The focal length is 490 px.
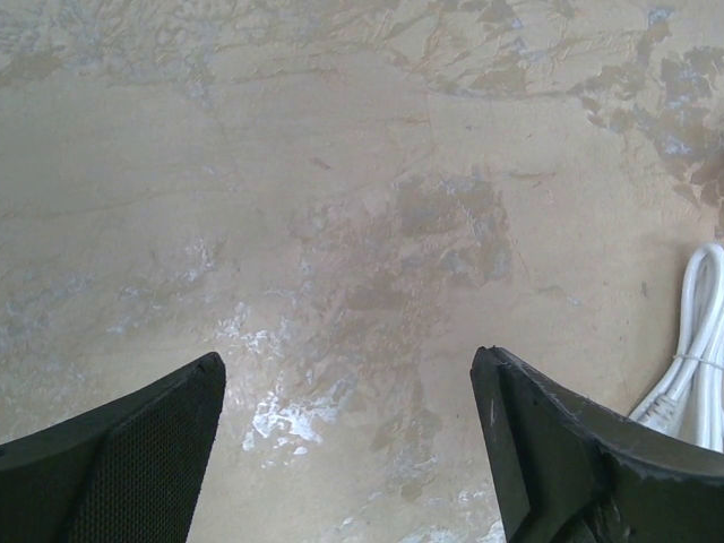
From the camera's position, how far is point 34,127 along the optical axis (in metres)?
0.320

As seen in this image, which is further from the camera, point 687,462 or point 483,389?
point 483,389

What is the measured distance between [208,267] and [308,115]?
0.120 meters

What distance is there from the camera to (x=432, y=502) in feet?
1.006

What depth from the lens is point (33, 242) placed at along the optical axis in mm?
312

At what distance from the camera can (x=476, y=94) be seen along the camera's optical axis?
0.337 metres

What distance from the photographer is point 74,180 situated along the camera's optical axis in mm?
317

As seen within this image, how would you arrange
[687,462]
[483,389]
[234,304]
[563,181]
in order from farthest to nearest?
1. [563,181]
2. [234,304]
3. [483,389]
4. [687,462]

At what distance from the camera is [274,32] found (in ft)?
1.098

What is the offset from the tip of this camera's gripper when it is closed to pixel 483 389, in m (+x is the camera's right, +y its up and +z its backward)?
(0.039, -0.011, -0.001)

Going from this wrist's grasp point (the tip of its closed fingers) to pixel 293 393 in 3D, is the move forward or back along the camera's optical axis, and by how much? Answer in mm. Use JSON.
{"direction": "forward", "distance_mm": 161}

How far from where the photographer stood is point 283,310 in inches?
12.40

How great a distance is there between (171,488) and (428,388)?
0.223 meters

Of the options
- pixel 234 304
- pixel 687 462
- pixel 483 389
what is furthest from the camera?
pixel 234 304

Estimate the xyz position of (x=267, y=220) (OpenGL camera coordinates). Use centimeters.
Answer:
(-6.1, 3.4, -32.1)

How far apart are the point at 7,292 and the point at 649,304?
0.421 meters

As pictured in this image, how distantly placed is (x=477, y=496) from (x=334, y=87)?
0.287m

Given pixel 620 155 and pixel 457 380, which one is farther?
pixel 620 155

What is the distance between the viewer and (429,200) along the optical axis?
32.7 cm

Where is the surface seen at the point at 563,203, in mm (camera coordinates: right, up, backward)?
(141, 48, -332)

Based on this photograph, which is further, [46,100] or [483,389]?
[46,100]

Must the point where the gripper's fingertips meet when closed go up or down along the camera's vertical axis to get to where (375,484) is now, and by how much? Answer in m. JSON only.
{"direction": "down", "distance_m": 0.110}

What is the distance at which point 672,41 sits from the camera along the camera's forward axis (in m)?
0.350

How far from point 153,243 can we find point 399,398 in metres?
0.187

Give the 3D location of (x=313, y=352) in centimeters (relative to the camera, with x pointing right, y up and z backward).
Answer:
(-3.0, -5.2, -31.3)

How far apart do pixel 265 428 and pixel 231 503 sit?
0.050 metres

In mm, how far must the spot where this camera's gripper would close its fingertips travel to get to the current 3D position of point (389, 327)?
170
